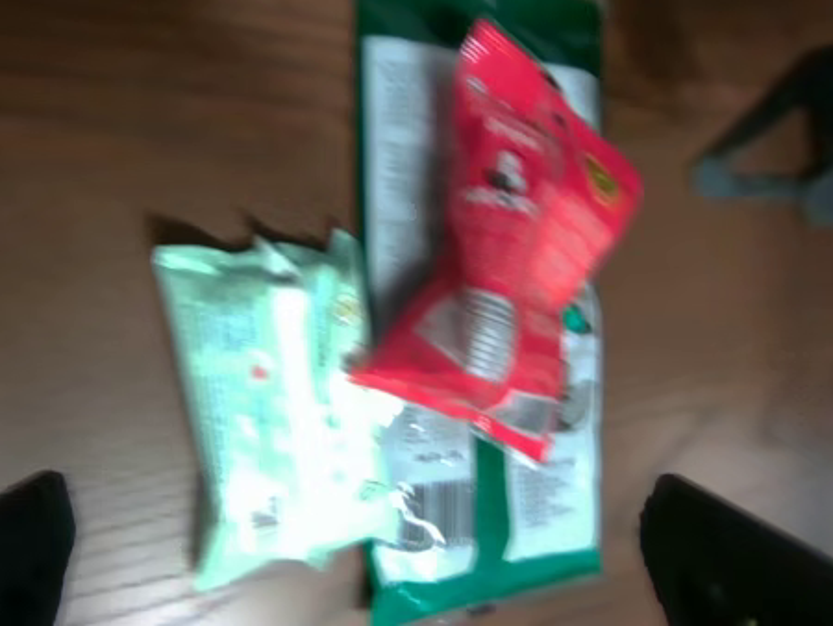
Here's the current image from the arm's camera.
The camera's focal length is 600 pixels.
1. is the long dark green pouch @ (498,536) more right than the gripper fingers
Yep
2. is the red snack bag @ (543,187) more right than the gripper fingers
Yep
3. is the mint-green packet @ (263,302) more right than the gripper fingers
Nope
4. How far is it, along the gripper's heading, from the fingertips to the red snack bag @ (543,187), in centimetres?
Around 16 cm to go.
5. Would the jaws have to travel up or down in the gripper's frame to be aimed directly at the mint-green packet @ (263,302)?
The gripper should go down.
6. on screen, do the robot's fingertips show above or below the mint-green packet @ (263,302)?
In the shot, the robot's fingertips are below the mint-green packet @ (263,302).
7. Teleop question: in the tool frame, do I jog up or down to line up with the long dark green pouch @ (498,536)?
Move the gripper down.
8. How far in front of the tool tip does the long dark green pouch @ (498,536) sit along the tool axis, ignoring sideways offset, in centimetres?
Estimated 13 cm.
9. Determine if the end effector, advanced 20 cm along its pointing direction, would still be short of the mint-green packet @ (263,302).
Nope
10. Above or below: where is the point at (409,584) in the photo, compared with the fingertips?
In the photo, the point at (409,584) is below the fingertips.
